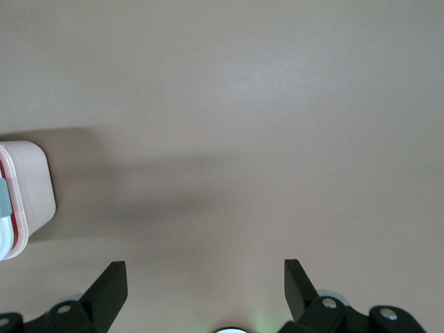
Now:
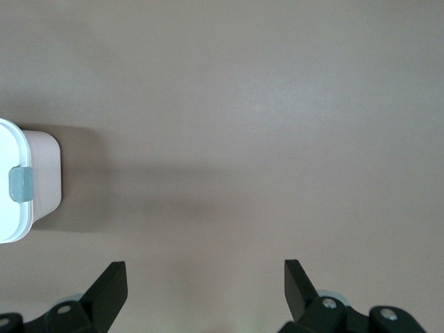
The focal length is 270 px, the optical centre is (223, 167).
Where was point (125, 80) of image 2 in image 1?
[102, 74]
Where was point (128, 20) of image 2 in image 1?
[95, 9]
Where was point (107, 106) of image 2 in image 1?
[87, 105]
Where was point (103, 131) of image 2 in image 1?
[88, 131]
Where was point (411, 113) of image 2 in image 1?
[404, 70]
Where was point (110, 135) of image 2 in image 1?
[96, 135]
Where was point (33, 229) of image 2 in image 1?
[31, 242]
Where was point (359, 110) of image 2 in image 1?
[349, 74]
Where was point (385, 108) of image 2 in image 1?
[376, 68]
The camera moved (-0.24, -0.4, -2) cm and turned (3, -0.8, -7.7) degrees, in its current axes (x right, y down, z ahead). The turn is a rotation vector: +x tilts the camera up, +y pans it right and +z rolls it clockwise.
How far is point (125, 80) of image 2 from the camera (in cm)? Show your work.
Match in image 1: (102, 74)
Lens distortion: small
Without the rotation = (102, 74) rotated by (-3, 0.8, 7.7) degrees = (121, 75)
Parallax in y = 75 - 80 = -5 px, too small to triangulate
Depth by eye: about 60.6 cm
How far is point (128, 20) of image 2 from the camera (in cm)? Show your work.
Match in image 1: (95, 9)
Lens distortion: small
Without the rotation = (95, 9) rotated by (-3, 0.8, 7.7) degrees = (124, 14)
Parallax in y = 14 - 20 = -6 px, too small to triangulate
Depth by eye: about 58.7 cm
